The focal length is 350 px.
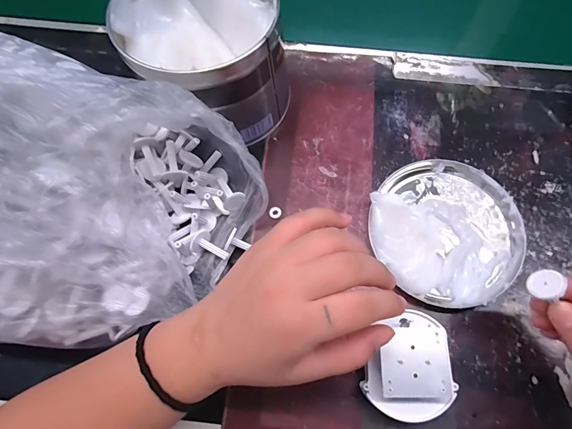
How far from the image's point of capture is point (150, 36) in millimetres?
296

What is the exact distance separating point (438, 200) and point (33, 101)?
0.308 meters

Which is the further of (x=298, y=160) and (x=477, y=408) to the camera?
(x=298, y=160)

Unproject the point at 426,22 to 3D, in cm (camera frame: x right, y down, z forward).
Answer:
(33.7, -45.8, 80.8)

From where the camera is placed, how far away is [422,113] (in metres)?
0.341

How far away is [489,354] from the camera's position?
0.844 feet

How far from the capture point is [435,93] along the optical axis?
34.9 cm

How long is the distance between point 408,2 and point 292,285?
2.679 ft

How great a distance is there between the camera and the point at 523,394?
0.803 ft

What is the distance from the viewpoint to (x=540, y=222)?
0.291 meters

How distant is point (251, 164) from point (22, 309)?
18.0 cm

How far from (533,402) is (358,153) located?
0.798 feet

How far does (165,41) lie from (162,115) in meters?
0.096

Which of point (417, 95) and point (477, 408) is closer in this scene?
point (477, 408)

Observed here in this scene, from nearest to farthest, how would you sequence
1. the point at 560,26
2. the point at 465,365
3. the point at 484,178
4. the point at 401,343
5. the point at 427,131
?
the point at 401,343 < the point at 465,365 < the point at 484,178 < the point at 427,131 < the point at 560,26

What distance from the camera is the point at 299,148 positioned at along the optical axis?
13.24 inches

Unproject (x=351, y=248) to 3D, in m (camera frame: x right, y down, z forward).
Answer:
(0.036, 0.018, 0.189)

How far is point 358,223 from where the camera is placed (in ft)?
1.003

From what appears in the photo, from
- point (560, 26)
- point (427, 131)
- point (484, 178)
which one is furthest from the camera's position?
point (560, 26)

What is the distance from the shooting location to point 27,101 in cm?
23.4

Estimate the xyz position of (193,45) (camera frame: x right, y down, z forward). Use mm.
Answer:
(-77, -143, 306)

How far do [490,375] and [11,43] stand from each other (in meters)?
0.437

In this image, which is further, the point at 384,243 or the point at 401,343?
the point at 384,243
